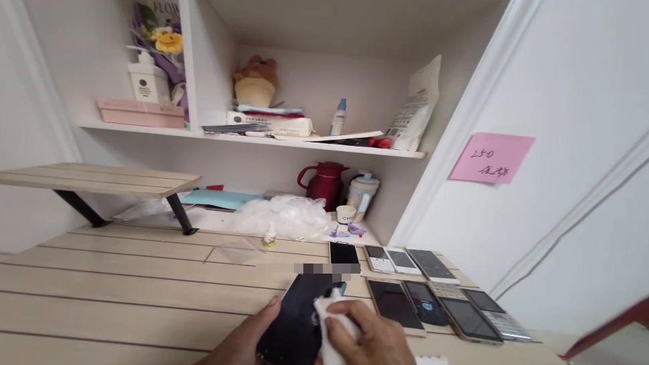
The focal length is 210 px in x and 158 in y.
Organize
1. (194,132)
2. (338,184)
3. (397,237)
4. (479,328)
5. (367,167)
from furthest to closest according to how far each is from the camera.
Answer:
(367,167) → (338,184) → (397,237) → (194,132) → (479,328)

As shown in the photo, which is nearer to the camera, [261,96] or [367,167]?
[261,96]

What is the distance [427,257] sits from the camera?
0.59 metres

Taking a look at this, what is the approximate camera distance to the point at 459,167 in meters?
0.56

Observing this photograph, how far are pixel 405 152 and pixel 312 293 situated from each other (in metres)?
0.47

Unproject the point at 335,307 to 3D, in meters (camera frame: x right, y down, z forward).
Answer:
(0.015, 0.213, 0.258)

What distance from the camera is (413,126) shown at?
0.55 metres

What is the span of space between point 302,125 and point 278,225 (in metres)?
0.42

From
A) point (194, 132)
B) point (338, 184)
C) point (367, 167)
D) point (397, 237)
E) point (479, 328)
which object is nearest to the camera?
point (479, 328)

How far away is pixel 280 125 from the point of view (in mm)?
679

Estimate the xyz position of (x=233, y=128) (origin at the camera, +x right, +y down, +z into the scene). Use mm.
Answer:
(-225, -177, 519)

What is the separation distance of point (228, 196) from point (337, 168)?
1.521 feet

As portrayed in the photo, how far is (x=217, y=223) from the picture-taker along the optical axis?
64.3cm

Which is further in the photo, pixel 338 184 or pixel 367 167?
pixel 367 167

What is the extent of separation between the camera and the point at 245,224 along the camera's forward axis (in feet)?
1.96

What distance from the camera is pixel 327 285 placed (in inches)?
11.39

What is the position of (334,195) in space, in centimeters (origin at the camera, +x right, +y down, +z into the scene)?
(3.3, 6.9, 82.3)

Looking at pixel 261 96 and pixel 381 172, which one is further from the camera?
pixel 381 172

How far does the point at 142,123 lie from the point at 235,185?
0.46 meters

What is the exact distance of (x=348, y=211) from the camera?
0.75m

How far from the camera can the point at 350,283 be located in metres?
0.43

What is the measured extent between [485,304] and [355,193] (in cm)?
47.5

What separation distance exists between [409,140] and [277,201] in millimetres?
458
